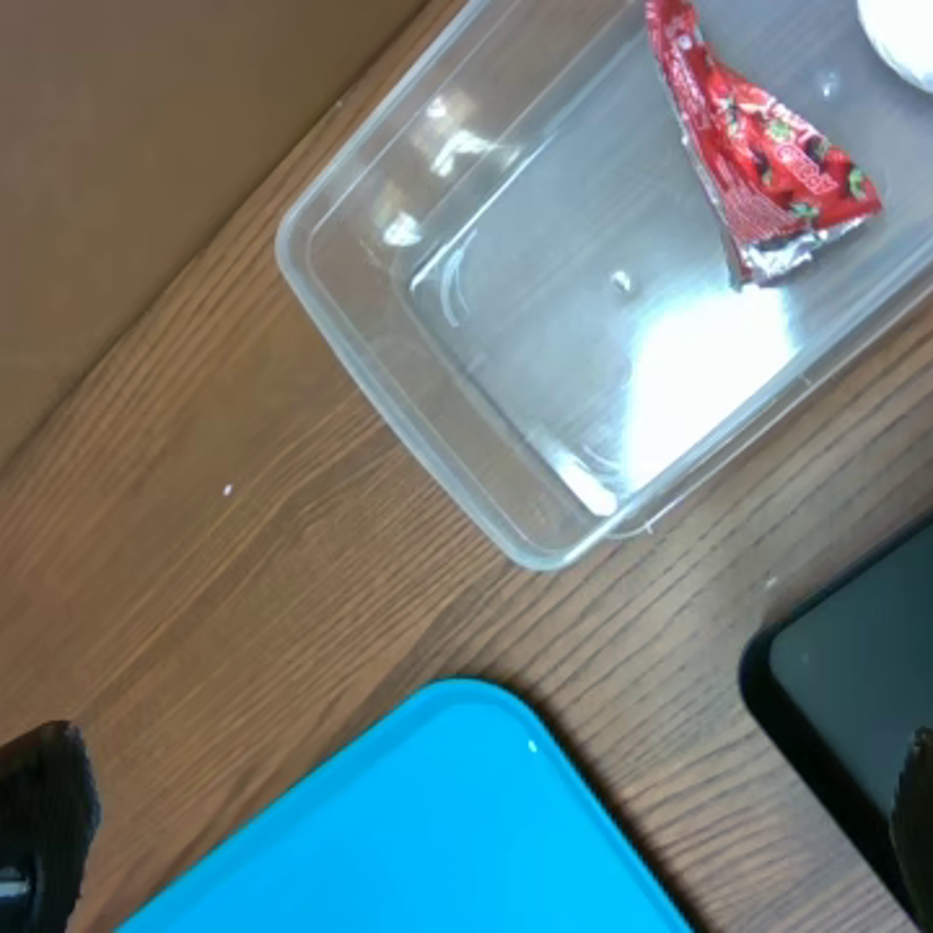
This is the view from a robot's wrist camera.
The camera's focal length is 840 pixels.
- range to the red wrapper at pixel 794,195 from gripper tips: 12.6 inches
